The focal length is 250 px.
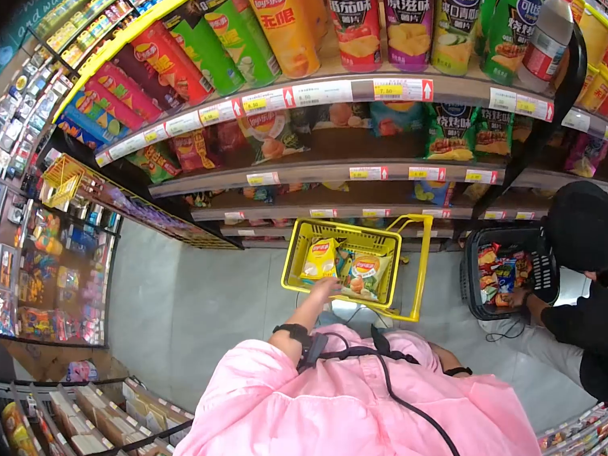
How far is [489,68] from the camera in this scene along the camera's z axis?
247 mm

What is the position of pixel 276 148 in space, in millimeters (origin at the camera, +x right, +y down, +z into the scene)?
(-70, -198, 593)

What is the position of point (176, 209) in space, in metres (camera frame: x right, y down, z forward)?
(-0.607, -0.090, 1.065)

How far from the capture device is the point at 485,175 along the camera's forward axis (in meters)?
0.498

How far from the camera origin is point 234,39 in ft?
0.869

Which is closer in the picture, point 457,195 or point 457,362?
point 457,362

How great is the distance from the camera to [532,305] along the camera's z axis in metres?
0.574

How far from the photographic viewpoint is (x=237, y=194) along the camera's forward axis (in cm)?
97.6

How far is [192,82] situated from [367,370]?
1.861ft

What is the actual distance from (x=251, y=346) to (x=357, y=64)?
0.472 m

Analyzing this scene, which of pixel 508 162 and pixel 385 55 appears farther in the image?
pixel 508 162

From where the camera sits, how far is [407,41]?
9.66 inches

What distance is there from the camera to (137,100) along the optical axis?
36.7cm

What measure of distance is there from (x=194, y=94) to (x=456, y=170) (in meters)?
0.809

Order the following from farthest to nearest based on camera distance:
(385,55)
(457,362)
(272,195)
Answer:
(272,195) > (457,362) > (385,55)

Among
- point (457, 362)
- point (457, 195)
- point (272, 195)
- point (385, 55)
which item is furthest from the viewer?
point (272, 195)

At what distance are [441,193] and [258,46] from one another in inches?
26.45

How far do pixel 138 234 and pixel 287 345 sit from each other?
7.144ft

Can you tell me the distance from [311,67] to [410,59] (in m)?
0.154

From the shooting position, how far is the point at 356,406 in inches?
7.97

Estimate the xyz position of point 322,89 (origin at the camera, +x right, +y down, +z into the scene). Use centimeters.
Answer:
(2.7, -22.0, 34.9)

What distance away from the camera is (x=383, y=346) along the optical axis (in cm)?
42.9
